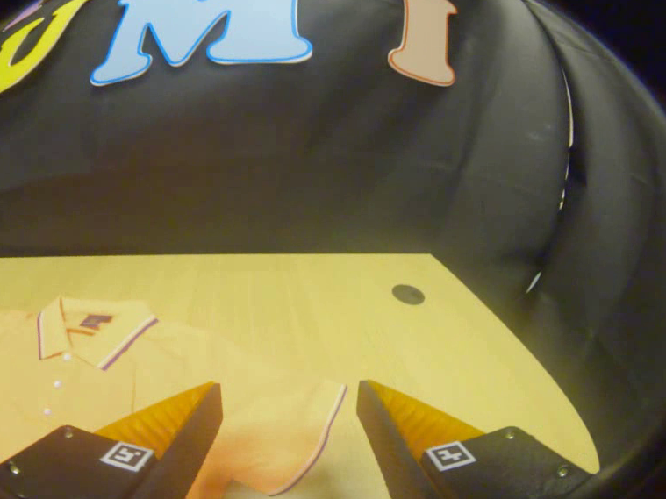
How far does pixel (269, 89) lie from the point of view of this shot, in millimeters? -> 341 mm.
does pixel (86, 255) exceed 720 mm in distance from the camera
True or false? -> False.
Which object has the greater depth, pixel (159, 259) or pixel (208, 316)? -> Pixel (159, 259).
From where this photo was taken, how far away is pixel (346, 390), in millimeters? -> 243 mm.
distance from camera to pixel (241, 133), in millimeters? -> 366 mm.
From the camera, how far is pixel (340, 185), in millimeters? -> 454 mm.
